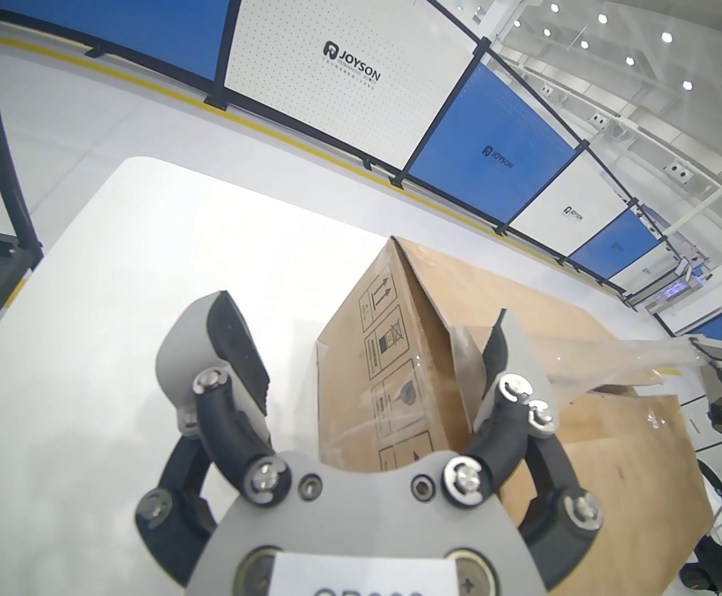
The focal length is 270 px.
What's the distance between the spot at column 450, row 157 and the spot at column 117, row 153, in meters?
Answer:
It comes to 2.30 m.
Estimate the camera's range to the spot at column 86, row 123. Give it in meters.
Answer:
1.12 m, roughly.
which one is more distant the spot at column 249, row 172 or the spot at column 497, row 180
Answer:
I think the spot at column 497, row 180.
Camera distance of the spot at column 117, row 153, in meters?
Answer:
1.12 m or so.
